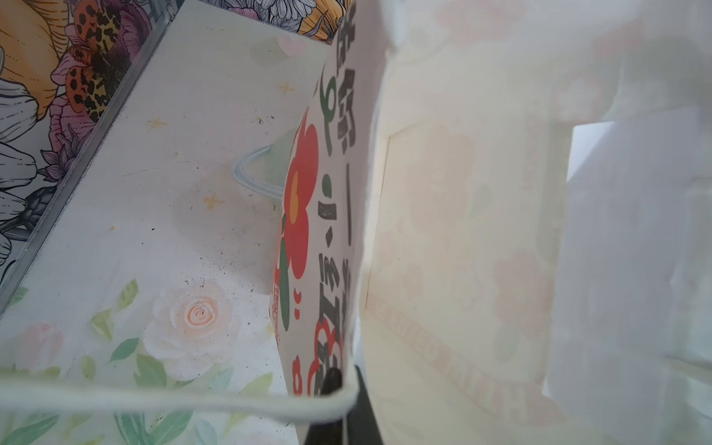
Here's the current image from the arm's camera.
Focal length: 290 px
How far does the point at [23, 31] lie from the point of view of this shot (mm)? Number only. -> 289
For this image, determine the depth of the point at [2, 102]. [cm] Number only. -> 28.3
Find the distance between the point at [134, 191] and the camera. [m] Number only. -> 0.357
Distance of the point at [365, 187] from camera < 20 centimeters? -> yep
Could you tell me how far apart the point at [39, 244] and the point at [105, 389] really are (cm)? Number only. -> 17.6
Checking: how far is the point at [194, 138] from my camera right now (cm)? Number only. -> 40.4
